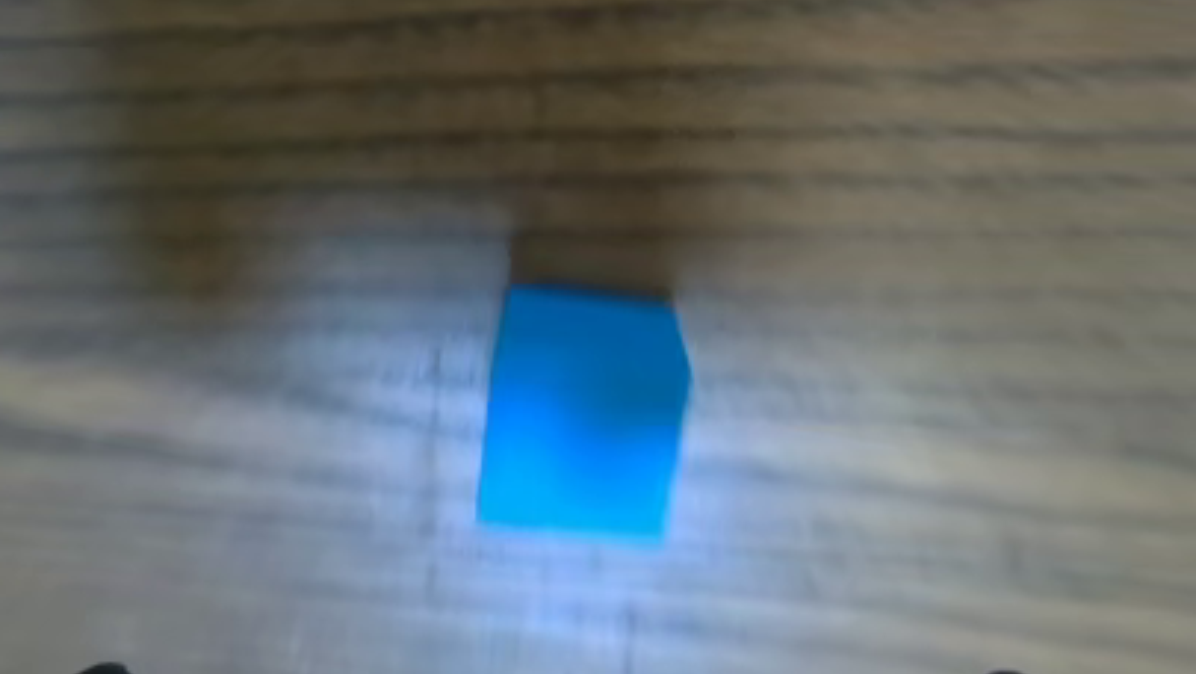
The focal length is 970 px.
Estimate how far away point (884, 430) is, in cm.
15.5
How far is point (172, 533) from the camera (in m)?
0.164
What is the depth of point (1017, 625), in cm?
16.9
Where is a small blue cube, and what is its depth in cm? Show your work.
Location: (589, 403)
Edges: (491, 402), (679, 424)
Apparent size = sqrt((679 - 491)^2 + (424 - 402)^2) = 189 px
True size ≈ 2.5 cm
Depth = focal length * true size / apparent size = 970 * 2.5 / 189 = 12.8 cm
